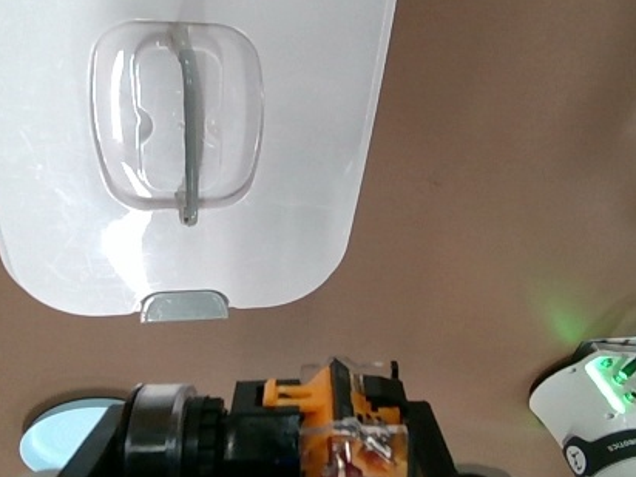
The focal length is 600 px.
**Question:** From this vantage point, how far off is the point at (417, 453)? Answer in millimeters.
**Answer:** 131 millimeters

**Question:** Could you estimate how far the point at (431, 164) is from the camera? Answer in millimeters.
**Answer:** 597 millimeters

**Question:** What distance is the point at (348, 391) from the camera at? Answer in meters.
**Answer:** 0.142 meters

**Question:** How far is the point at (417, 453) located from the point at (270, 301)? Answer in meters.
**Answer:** 0.327 meters

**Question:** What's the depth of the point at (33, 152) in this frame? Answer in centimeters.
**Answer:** 33.9 centimeters

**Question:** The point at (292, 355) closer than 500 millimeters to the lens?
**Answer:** no

